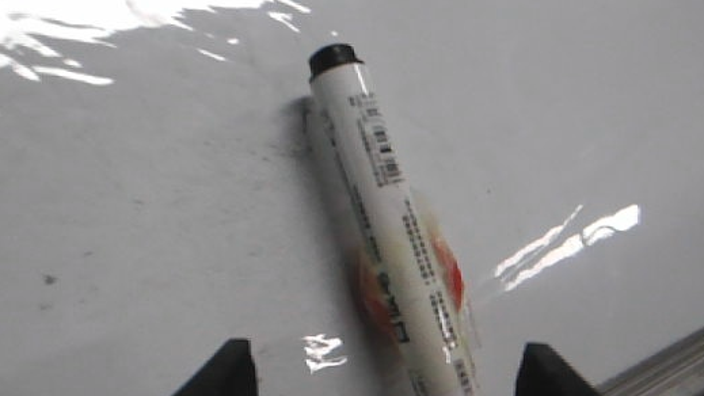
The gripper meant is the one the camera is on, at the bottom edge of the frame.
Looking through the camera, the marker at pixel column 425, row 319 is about 16.9 cm away.
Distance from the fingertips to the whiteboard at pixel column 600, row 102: 16.2 cm.
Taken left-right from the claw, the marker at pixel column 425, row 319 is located 1.0 cm to the right.
